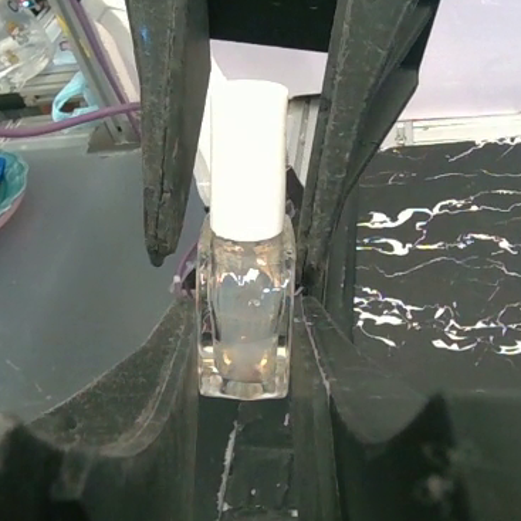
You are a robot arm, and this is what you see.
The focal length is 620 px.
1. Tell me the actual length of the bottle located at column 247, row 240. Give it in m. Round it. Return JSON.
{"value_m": 0.07}
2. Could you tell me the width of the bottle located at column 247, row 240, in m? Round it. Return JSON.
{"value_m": 0.02}
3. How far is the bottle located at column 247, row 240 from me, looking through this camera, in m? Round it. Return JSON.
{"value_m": 0.13}
